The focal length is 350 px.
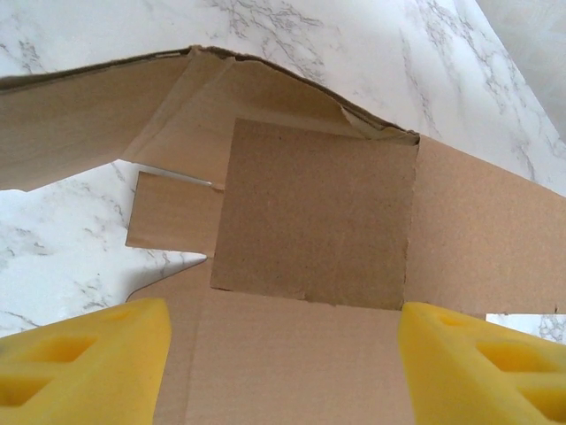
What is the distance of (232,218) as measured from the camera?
0.093 m

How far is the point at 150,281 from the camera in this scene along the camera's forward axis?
213 millimetres

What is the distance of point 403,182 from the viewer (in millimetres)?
97

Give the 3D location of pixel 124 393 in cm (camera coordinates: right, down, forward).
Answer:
(-3.3, 3.8, 7.1)

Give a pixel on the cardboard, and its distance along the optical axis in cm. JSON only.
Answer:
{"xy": [318, 212], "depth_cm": 9.5}

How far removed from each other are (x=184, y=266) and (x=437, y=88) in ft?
0.952

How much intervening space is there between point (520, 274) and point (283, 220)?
0.308ft

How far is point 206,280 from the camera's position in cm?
22.8

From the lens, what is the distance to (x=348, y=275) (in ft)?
0.308

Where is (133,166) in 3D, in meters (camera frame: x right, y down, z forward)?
(-0.089, -0.026, 0.207)

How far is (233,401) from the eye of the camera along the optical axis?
0.238 metres

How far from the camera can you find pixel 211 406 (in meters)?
0.231

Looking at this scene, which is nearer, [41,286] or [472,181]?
[472,181]

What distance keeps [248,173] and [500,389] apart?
0.072 meters

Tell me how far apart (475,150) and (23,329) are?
1.363ft

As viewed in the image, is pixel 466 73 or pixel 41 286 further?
pixel 466 73

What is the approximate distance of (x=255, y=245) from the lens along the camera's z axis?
0.304 ft
